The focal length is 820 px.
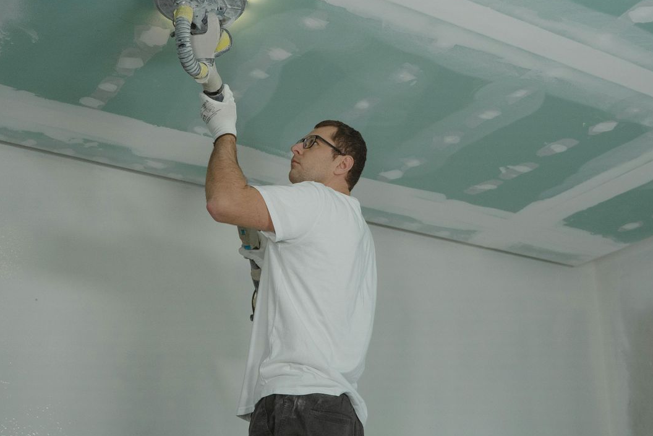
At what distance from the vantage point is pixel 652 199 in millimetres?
3665

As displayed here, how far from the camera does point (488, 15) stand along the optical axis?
2.40m

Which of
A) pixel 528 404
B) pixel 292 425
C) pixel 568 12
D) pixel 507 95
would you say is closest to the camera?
pixel 292 425

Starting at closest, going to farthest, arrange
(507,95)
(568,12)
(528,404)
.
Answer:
(568,12) → (507,95) → (528,404)

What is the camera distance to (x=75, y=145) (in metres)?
3.18

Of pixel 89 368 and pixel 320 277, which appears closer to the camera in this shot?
pixel 320 277

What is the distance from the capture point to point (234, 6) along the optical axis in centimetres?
232

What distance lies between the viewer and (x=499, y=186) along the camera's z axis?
3519 millimetres

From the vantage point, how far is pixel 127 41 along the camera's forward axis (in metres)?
2.54

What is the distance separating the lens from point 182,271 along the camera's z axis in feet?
11.0

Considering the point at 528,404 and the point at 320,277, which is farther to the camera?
the point at 528,404

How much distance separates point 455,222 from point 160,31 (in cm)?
190

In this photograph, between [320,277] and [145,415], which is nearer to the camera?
[320,277]

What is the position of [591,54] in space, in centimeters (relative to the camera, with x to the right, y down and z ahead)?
(84, -52, 259)

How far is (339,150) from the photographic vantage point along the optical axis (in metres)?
2.43

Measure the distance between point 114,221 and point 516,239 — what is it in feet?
6.50

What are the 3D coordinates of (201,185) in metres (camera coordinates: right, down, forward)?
(-0.53, -0.14, 3.53)

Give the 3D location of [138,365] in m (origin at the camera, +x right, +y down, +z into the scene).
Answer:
(-0.71, 0.56, 3.14)

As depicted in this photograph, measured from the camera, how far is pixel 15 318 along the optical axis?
9.78ft

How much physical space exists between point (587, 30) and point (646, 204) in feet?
4.89

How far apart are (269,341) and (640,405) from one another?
2716mm

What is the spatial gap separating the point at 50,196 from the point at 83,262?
11.5 inches

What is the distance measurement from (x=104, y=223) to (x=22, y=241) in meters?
0.32
